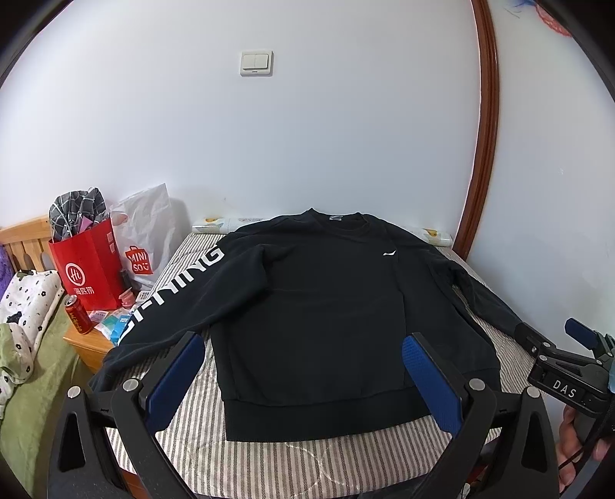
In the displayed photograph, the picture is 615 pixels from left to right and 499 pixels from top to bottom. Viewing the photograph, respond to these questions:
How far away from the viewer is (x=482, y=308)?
17.65 inches

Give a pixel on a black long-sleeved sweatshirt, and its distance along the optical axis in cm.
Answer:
(319,307), 43.3 cm

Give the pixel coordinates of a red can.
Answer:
(79, 315)

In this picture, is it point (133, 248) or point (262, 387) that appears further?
point (133, 248)

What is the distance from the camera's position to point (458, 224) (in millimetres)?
792

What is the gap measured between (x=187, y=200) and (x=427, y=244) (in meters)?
0.769

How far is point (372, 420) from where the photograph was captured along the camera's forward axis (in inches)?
9.96

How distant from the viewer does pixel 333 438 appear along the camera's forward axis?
235 mm

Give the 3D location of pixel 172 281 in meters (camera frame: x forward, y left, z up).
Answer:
(0.473, 0.297, -0.036)

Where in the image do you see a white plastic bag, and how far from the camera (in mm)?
(146, 238), 575 mm

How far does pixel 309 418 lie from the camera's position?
252 mm

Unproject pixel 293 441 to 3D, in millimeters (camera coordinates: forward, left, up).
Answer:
(227, 13, -210)

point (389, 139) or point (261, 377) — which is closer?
point (261, 377)

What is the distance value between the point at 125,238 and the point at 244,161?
428 millimetres

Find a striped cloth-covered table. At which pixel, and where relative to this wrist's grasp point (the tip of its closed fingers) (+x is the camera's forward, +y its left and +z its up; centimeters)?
[292, 461], offset (7.7, 1.3, -19.3)

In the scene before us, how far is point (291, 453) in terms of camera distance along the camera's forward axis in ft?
0.710

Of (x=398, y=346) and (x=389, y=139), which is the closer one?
(x=398, y=346)

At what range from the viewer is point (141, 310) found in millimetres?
383

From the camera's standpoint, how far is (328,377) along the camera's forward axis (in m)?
0.306

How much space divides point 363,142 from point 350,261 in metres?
0.370

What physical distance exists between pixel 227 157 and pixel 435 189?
695mm

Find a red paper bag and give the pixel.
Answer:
(88,269)
